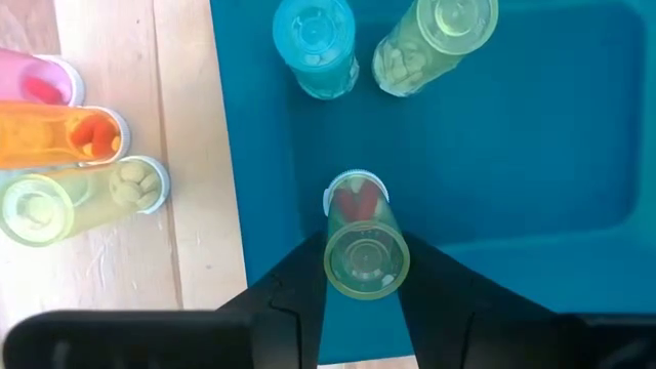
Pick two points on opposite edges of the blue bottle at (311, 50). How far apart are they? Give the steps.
Physical span ~ 2.1 cm
Edge pixels: (277, 50), (355, 50)
Span in pixels = 355 - 277 = 78 px
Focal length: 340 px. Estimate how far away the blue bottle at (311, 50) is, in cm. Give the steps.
Depth = focal length * physical span / span in pixels = 340 * 2.1 / 78 = 9.2 cm
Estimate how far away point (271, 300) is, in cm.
6.2
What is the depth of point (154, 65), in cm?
15.0
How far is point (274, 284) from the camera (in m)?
0.069
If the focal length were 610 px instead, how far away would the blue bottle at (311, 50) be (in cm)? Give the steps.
Depth = focal length * physical span / span in pixels = 610 * 2.1 / 78 = 16.4 cm
